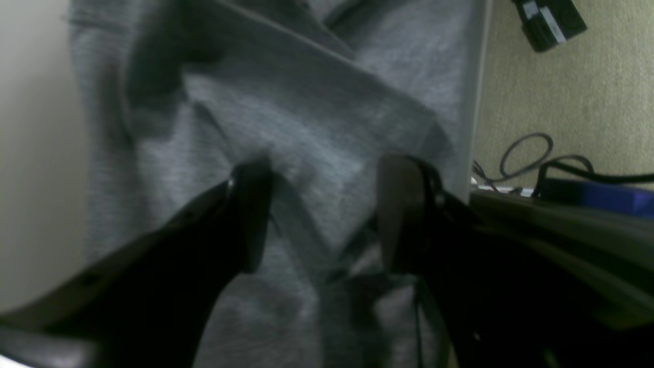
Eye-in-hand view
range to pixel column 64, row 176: 6.5 inches
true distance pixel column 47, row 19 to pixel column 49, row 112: 2.1 inches
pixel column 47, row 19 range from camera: 6.2 inches
